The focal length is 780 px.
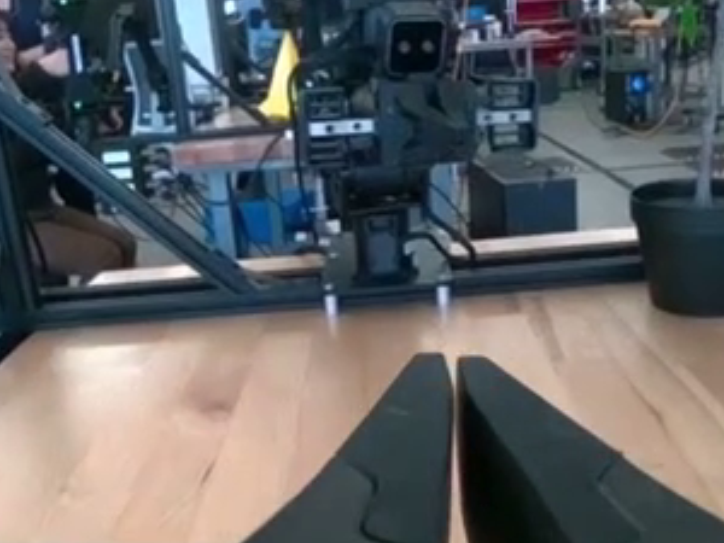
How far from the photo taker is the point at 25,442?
56.3 cm

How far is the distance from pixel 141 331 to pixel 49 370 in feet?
0.32

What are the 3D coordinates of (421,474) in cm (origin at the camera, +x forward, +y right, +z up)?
(7.0, 0.5, -1.8)

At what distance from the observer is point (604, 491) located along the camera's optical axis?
0.07 m

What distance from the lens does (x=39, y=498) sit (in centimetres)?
48.7

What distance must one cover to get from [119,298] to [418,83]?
1.362ft

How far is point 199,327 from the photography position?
2.457ft

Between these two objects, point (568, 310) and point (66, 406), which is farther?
point (568, 310)

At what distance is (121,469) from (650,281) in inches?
18.20

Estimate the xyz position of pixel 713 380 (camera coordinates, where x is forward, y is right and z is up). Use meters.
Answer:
(0.544, 0.249, -0.077)

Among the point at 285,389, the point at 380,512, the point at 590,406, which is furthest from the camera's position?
the point at 285,389

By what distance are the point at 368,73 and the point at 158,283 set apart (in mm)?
345

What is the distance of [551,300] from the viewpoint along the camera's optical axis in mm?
728

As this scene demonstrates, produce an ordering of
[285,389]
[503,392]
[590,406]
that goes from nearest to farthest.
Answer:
[503,392]
[590,406]
[285,389]

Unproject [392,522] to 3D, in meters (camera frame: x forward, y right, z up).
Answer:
(0.061, 0.002, -0.020)

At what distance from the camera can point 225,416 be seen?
0.57 metres

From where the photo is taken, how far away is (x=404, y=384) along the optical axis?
0.09m

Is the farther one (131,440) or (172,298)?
(172,298)

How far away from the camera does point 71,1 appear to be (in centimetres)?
230.4

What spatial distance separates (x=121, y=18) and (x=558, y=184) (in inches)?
56.91

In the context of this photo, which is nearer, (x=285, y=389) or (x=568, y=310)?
(x=285, y=389)

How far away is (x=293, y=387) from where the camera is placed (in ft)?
1.99
